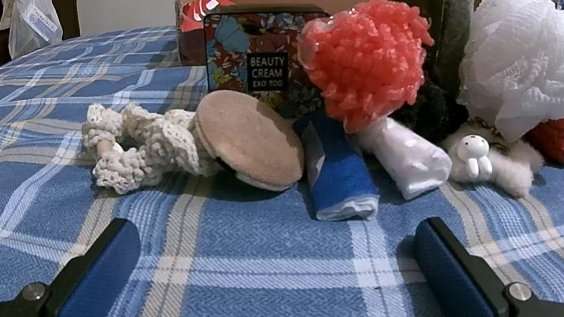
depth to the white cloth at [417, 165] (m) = 0.13
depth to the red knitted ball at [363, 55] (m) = 0.12
